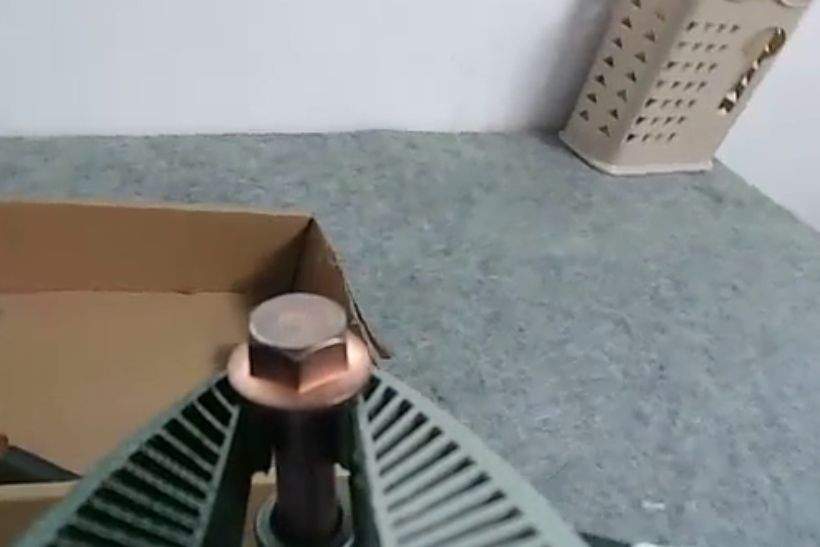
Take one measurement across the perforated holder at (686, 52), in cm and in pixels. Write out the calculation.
Physical size ≈ 13.2 cm
Edge pixels: (607, 33), (746, 103)
Size in the image = √((746 − 607)² + (103 − 33)²) = 156 px
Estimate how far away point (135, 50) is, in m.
0.462
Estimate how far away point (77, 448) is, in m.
0.291
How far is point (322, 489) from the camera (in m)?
0.117
